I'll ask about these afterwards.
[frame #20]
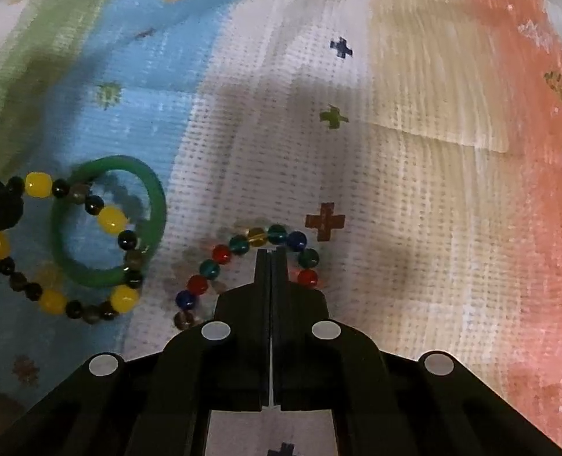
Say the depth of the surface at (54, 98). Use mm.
200mm.
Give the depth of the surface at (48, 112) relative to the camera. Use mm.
197mm.
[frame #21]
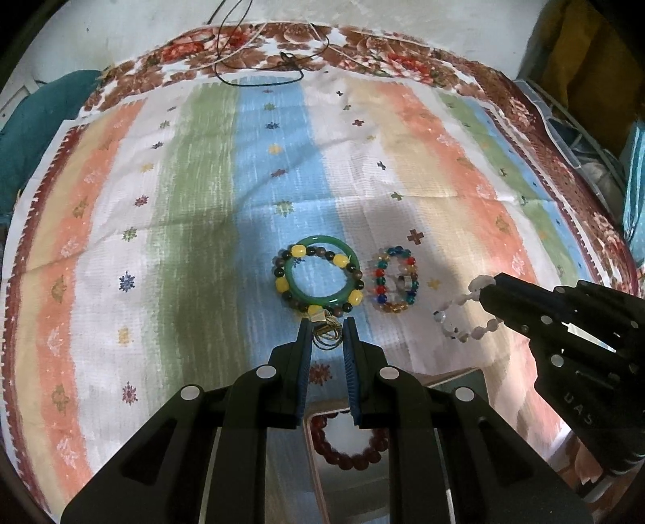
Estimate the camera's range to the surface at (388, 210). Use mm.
287mm.
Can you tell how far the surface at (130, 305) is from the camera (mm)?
191mm.
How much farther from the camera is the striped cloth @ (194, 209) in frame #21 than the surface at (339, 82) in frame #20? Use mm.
53mm.
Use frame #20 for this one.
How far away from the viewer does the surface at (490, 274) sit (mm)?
167mm.
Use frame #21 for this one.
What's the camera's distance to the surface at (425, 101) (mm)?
474mm.
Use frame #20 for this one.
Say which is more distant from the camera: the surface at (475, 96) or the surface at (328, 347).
The surface at (475, 96).
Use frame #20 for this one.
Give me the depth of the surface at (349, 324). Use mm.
160mm.
